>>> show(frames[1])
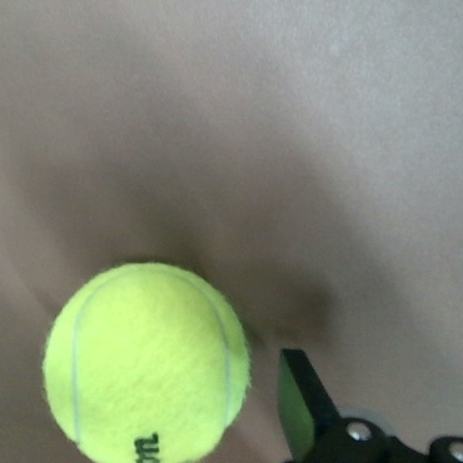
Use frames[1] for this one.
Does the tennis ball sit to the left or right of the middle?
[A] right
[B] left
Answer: B
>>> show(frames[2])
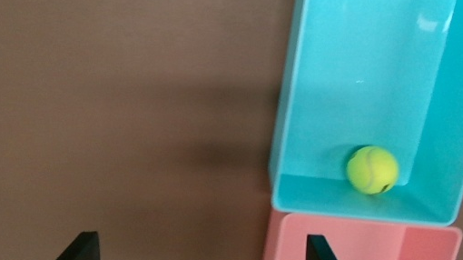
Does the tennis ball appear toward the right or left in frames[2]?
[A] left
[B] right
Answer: B
